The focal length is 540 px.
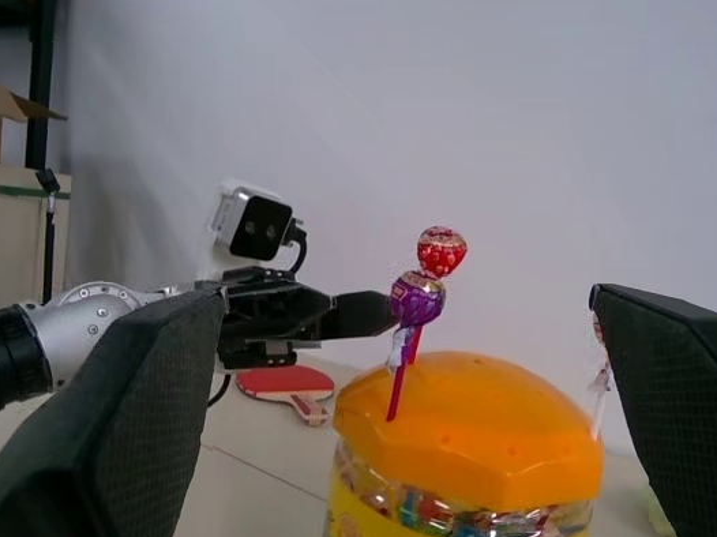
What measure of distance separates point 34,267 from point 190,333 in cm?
101.0

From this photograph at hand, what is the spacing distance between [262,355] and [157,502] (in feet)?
0.743

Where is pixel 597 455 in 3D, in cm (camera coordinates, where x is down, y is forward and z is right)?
(8.3, 23.3, 10.7)

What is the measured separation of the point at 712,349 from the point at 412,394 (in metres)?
0.190

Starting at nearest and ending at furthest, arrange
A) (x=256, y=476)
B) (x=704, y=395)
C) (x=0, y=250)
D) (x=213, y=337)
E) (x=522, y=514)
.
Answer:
(x=704, y=395)
(x=213, y=337)
(x=522, y=514)
(x=256, y=476)
(x=0, y=250)

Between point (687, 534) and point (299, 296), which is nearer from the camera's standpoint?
point (687, 534)

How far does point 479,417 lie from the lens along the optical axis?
23.4 cm

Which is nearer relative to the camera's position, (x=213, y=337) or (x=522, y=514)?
(x=213, y=337)

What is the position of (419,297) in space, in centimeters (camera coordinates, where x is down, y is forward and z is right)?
(1.3, 23.5, 2.6)

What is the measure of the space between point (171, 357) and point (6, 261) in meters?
1.009

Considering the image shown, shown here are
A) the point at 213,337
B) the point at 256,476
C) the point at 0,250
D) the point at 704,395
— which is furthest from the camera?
the point at 0,250

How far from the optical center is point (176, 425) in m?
0.076

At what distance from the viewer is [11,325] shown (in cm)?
27.8

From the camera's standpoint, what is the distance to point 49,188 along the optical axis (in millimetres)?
886

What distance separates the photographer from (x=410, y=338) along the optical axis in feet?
0.792

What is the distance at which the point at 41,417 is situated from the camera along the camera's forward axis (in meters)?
0.062

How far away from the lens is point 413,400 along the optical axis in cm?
24.7

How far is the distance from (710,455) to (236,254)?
0.288 meters

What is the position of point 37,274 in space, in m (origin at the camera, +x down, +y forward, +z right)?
(0.010, 0.941, -0.553)

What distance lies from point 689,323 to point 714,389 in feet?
0.034

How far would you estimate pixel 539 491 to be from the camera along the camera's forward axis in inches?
8.66

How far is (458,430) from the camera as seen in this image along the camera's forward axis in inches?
9.09

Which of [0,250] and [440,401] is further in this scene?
[0,250]
